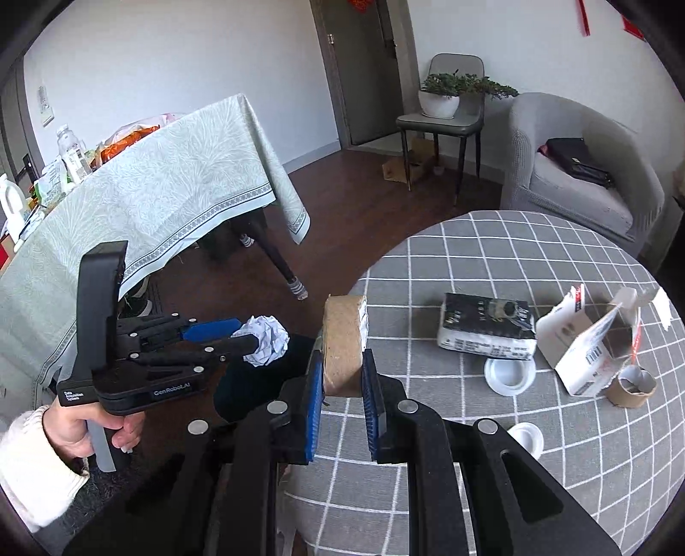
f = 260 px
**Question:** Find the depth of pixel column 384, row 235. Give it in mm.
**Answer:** I'd say 1152 millimeters.

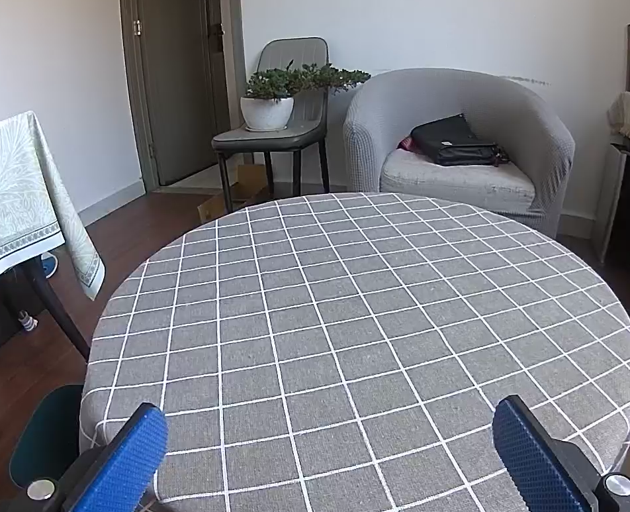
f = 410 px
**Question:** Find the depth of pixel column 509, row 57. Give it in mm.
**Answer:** I'd say 1396 millimeters.

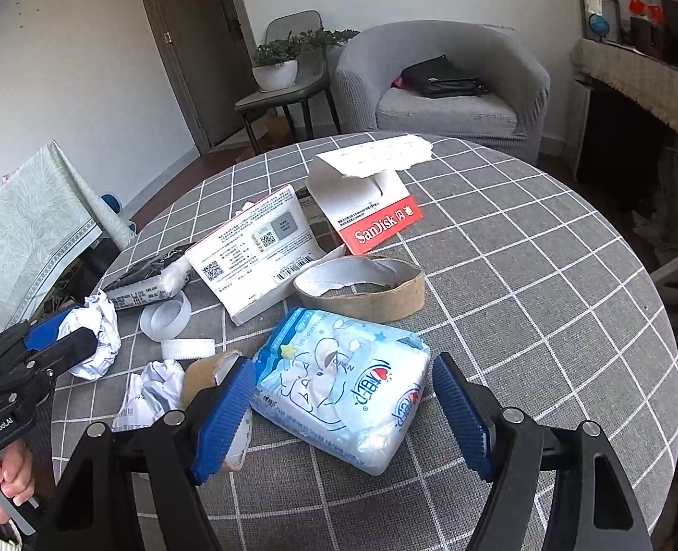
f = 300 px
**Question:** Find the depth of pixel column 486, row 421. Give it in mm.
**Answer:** I'd say 66 millimeters.

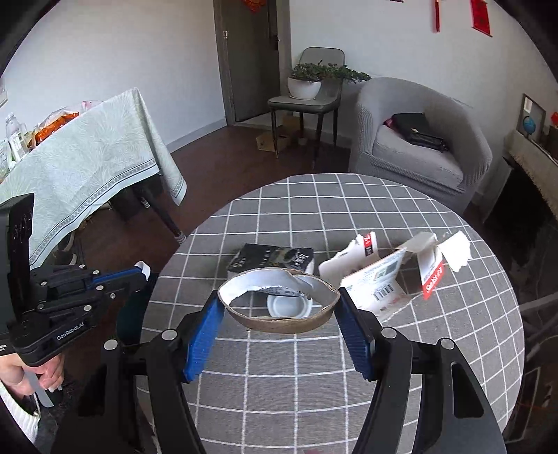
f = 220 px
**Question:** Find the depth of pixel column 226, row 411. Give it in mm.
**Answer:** I'd say 124 millimeters.

